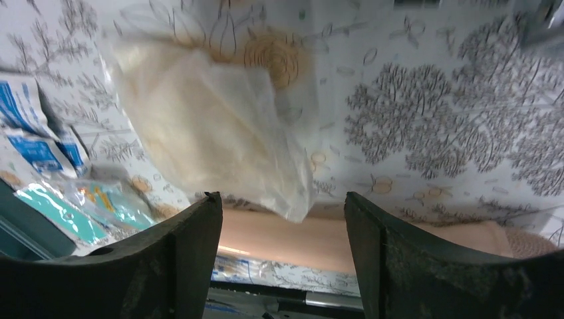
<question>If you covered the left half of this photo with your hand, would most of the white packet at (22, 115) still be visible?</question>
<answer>no</answer>
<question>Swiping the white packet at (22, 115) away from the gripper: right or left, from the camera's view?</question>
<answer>left</answer>
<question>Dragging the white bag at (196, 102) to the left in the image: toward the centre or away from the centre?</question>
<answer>away from the centre</answer>
